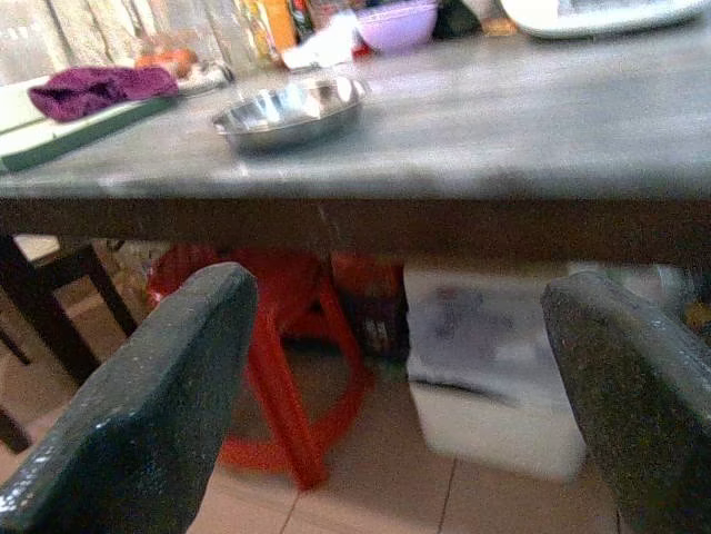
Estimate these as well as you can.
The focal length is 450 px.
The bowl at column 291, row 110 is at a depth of nineteen inches.
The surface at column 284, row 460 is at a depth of thirty-four inches.
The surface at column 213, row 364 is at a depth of three inches.
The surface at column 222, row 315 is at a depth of three inches.
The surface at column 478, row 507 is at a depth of thirty-two inches.
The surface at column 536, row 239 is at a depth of thirteen inches.
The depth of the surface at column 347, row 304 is forty-three inches.
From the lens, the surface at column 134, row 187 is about seventeen inches away.
